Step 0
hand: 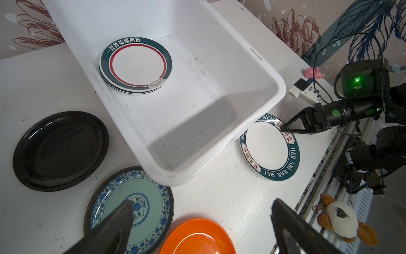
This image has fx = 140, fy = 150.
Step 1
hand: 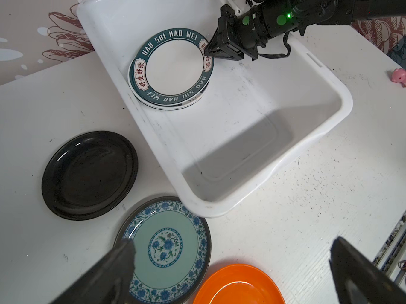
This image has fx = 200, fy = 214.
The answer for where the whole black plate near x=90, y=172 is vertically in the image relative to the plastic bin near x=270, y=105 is down.
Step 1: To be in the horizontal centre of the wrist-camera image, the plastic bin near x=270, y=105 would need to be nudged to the left.
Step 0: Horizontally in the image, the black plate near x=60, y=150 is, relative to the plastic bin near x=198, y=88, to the left.
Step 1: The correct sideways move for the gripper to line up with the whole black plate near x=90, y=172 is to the left.
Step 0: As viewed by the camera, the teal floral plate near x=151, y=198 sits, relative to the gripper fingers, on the left.
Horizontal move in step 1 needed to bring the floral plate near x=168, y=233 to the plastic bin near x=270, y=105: right.
